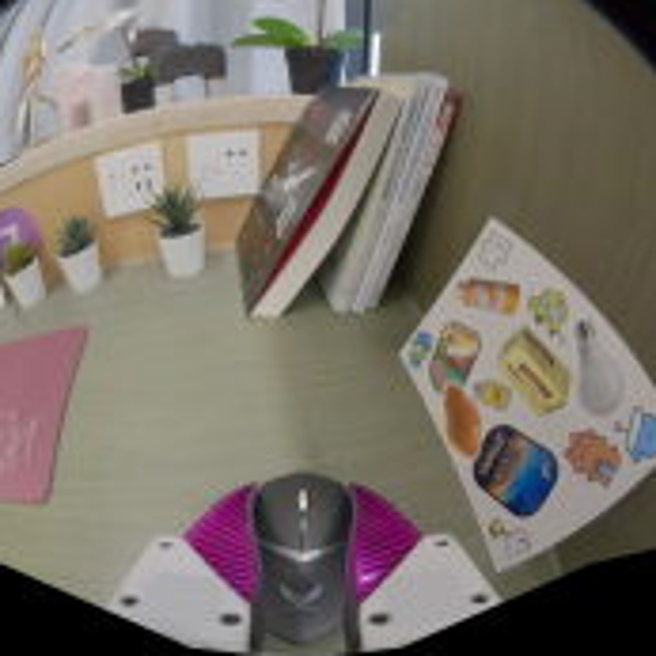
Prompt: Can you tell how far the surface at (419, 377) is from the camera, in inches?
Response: It's about 10.8 inches away.

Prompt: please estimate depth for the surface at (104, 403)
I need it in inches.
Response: 9.0 inches.

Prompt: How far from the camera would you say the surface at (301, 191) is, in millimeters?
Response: 286 millimeters or so.

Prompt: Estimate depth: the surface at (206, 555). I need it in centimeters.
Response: Close to 8.2 centimeters.

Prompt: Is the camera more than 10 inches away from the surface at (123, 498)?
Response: No.

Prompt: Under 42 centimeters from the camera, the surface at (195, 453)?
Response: Yes.

